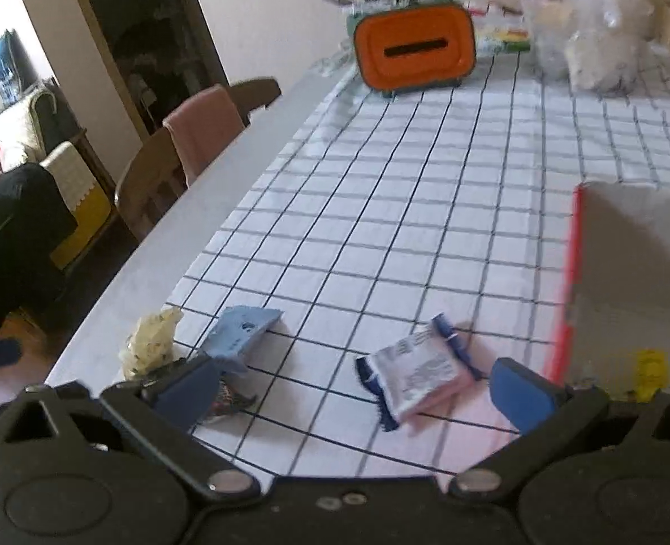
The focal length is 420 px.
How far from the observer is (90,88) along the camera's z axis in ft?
5.575

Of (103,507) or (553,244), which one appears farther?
(553,244)

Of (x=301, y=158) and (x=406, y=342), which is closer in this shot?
(x=406, y=342)

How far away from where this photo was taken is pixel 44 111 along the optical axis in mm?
1507

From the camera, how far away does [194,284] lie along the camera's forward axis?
0.439 meters

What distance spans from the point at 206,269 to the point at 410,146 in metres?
0.294

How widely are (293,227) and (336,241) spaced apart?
2.42 inches

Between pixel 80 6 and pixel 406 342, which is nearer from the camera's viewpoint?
pixel 406 342

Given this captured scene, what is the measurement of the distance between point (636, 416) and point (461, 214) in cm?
36.0

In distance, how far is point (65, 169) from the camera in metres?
1.567

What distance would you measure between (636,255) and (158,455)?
0.323 m

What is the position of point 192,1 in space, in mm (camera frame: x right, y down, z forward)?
(-996, -1818, 2308)

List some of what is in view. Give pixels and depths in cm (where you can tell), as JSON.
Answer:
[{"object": "yellow snack", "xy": [648, 369], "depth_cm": 22.2}, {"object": "orange case", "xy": [414, 48], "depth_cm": 56.2}, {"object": "clear plastic bag", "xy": [585, 18]}, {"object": "checked cloth", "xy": [422, 193], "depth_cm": 44.7}]

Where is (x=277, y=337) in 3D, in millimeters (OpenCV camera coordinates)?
(-50, 56, 362)

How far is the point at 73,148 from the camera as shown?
5.217 ft

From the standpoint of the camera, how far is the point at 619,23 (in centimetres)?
32.9

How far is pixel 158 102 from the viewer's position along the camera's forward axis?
311.8cm

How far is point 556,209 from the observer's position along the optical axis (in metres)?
0.380
